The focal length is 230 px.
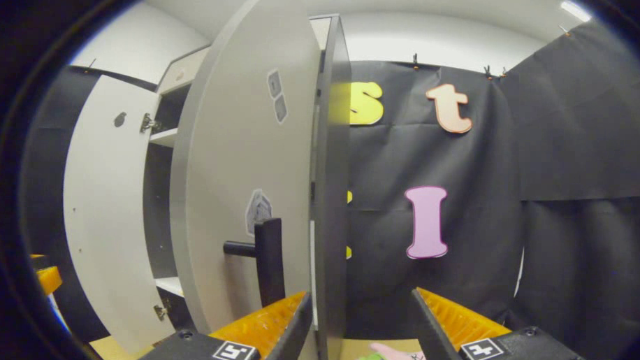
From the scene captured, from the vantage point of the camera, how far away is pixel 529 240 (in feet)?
1.72

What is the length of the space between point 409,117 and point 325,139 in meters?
0.62

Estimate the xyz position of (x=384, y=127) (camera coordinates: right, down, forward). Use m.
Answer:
(0.234, -0.227, 0.795)

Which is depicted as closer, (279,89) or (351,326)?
(279,89)

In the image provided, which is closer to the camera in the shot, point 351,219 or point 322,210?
point 322,210

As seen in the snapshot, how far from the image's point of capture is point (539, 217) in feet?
1.60

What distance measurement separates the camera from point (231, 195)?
15.4 cm

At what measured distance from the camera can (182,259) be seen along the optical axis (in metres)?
0.11

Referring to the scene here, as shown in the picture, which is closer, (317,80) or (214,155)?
(214,155)

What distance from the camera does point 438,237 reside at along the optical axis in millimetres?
665

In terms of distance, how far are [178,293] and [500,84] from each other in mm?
1443

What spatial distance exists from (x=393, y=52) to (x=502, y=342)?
1148 millimetres

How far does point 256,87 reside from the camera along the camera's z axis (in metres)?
0.18

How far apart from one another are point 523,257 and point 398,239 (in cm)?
53.8

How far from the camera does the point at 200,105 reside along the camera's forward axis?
11.8 centimetres

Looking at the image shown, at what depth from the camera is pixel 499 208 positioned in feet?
2.04

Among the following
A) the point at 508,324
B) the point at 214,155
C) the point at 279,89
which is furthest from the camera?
the point at 508,324

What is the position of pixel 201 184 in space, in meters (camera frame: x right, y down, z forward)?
(-0.074, 0.001, 0.125)

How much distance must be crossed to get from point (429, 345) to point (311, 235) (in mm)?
227

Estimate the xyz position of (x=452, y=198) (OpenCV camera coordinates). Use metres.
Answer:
(0.456, 0.064, 0.678)

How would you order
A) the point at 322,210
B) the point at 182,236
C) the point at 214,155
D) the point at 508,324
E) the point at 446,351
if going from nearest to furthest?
the point at 446,351 < the point at 182,236 < the point at 214,155 < the point at 322,210 < the point at 508,324

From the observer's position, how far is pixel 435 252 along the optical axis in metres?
0.66

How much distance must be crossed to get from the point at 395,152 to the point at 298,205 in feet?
1.96
